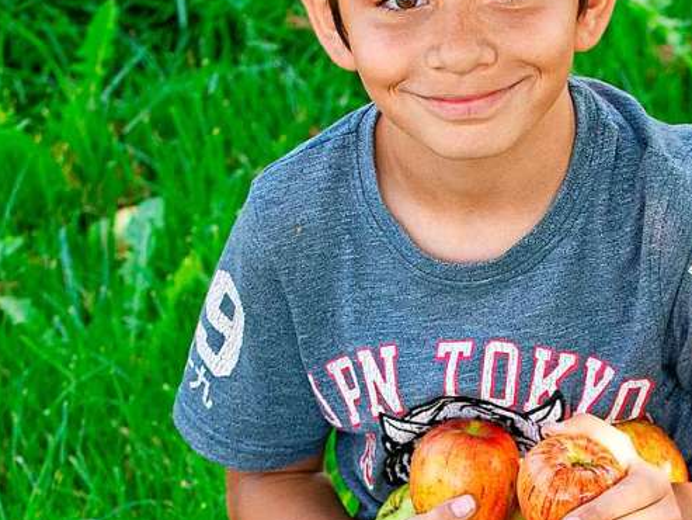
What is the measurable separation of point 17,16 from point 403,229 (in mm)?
2247

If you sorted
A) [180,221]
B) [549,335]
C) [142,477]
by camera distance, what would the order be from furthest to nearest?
1. [180,221]
2. [142,477]
3. [549,335]

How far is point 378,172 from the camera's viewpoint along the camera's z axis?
2.33 m

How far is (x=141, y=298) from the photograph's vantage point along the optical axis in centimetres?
346

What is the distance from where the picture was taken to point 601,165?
2247 mm

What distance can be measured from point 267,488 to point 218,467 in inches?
23.9

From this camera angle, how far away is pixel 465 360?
2.23 metres

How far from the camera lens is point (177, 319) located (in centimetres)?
340

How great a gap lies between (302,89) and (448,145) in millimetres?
1860

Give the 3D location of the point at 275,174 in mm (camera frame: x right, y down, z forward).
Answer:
(-86, -105, 2367)

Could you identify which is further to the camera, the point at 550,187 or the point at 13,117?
the point at 13,117

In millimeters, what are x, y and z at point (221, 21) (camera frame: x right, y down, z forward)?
(-271, -518, 4190)

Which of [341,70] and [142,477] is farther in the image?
[341,70]

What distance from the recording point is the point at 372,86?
2.19 m

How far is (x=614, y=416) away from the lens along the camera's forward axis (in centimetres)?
225

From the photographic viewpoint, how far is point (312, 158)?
7.76 ft

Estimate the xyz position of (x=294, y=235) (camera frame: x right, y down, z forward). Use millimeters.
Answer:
(-62, -30, 2309)

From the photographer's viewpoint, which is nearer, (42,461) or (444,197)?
(444,197)

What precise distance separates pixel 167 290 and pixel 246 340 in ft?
3.52

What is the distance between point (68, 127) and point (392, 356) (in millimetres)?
1802

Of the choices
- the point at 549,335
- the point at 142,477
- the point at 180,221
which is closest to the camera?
the point at 549,335

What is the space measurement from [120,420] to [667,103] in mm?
1298

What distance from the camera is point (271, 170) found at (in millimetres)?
2387
